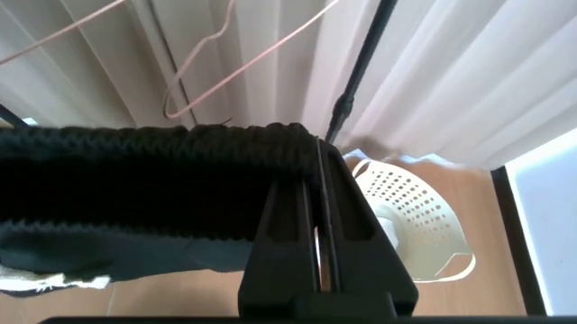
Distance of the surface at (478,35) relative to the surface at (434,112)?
366 mm
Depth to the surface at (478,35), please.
734 mm
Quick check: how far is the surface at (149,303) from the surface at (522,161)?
1666 mm
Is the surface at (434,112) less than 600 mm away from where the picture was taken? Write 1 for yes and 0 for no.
0
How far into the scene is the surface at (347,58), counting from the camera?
858 mm
